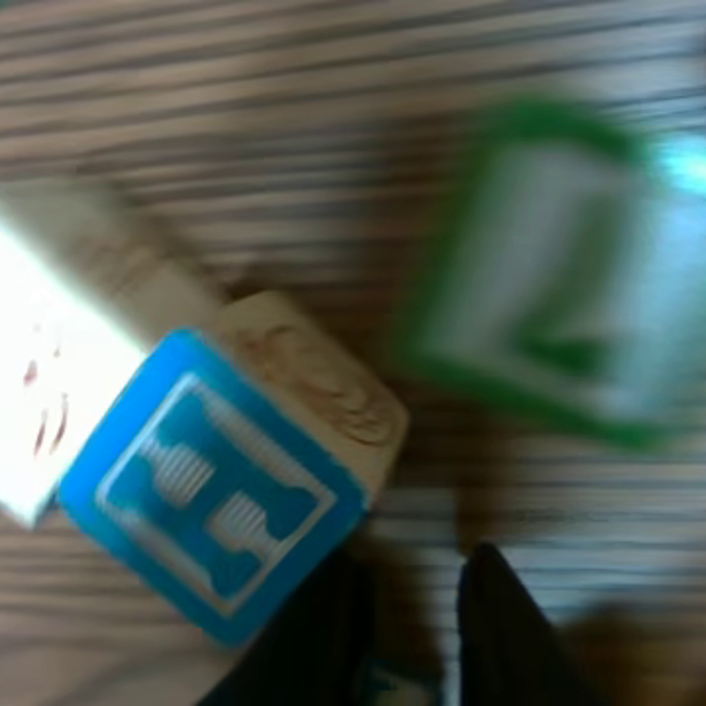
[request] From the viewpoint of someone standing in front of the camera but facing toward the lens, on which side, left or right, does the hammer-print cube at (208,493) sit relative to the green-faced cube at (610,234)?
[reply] Right.
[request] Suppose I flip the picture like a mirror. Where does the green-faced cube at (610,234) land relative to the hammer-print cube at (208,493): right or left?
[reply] Left.
